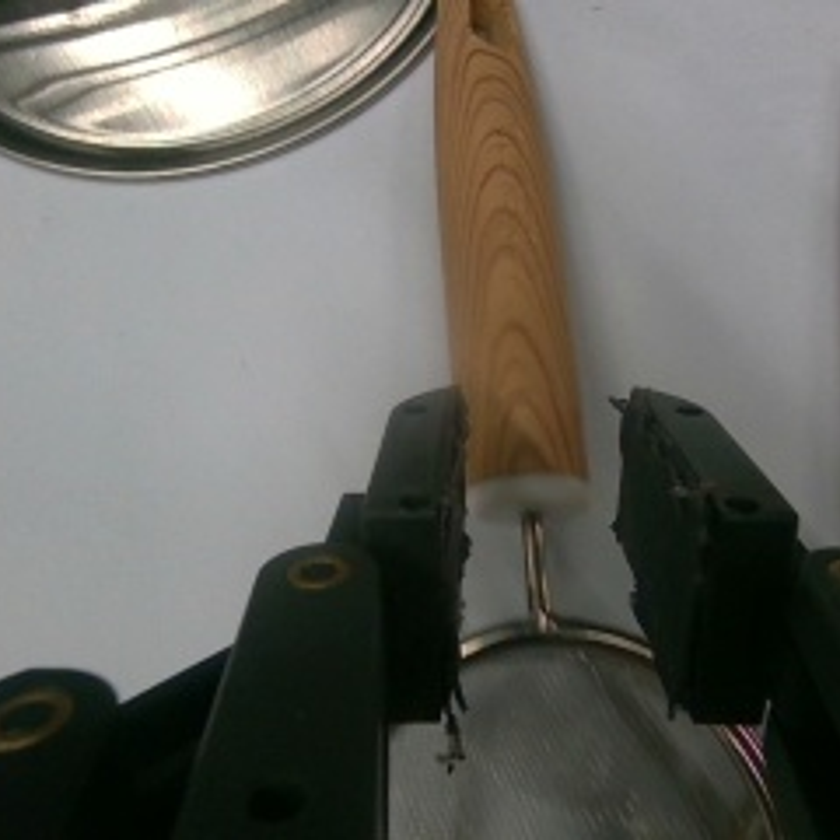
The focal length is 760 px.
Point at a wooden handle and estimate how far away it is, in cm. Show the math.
Location: (498, 215)
Endpoints: (447, 262), (558, 248)
Size in the image = √((558 − 447)² + (262 − 248)²) = 112 px
Physical size ≈ 2.0 cm
Depth = focal length × physical size ÷ size in the image = 760 × 2.0 ÷ 112 = 13.6 cm
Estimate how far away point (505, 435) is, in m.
0.119
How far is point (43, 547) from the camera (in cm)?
14.4
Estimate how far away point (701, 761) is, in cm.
10.5
